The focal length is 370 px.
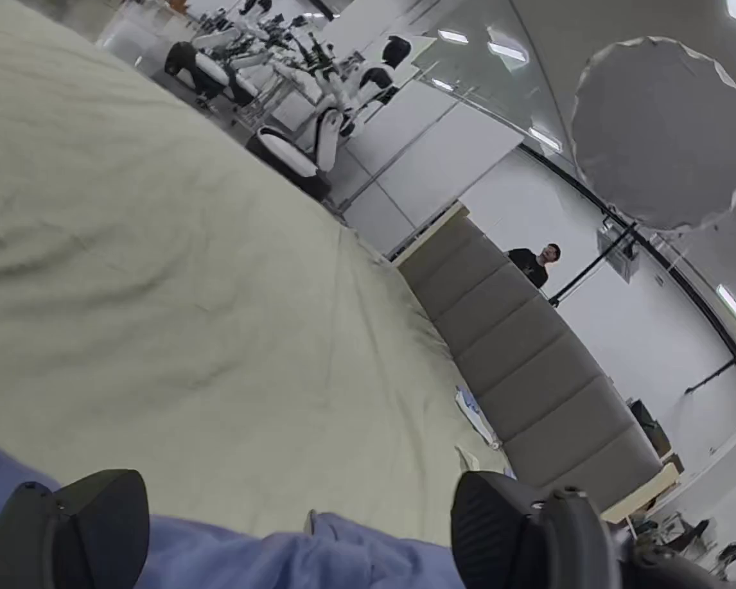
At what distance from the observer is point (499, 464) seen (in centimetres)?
80.1

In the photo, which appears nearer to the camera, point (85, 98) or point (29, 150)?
point (29, 150)

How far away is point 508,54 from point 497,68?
30.28 inches

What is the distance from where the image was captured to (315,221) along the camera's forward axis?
0.963m

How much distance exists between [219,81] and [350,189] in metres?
1.811

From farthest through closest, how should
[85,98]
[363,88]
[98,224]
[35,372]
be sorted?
[363,88], [85,98], [98,224], [35,372]

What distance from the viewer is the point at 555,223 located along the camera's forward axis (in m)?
7.044

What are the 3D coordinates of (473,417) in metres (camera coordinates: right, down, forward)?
(0.269, 0.300, 0.860)

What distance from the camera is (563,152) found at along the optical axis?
7.346 m

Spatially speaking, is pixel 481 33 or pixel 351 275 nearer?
pixel 351 275

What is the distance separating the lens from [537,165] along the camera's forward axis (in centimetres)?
777.2

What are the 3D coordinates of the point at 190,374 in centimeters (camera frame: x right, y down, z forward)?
(-13.7, 6.2, 25.6)

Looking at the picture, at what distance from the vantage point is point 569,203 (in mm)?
6953

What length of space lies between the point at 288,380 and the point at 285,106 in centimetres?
519.7

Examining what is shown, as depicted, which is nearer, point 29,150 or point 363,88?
point 29,150

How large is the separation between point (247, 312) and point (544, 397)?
865 mm

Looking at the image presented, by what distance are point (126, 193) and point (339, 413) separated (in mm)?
355

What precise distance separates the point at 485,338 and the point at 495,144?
7.797 feet

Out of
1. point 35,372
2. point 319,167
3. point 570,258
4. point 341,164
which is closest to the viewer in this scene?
point 35,372

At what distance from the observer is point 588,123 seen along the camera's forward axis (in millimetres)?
1298

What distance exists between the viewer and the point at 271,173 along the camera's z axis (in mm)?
982

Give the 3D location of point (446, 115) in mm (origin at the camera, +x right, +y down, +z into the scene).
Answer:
(843, -1802, 3412)

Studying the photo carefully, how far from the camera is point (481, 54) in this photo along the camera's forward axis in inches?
296.56
